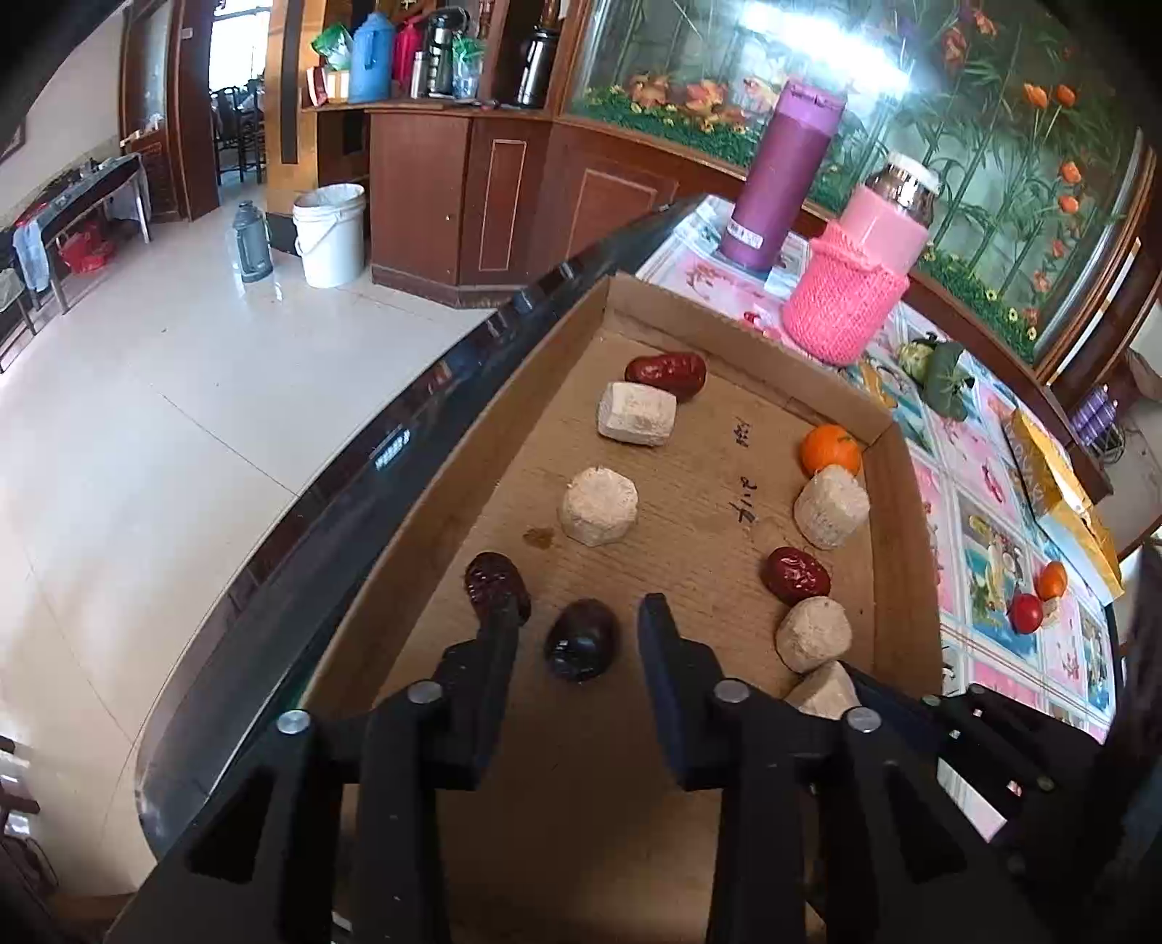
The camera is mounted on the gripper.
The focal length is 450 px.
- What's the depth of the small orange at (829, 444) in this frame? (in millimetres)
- Around 209 millimetres.
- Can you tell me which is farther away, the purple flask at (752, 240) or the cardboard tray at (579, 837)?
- The more distant is the purple flask.
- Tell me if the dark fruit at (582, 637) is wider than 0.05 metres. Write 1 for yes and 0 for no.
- 0
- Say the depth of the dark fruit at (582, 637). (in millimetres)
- Depth: 136 millimetres.
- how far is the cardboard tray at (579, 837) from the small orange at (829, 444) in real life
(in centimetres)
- 21.3 centimetres or so.
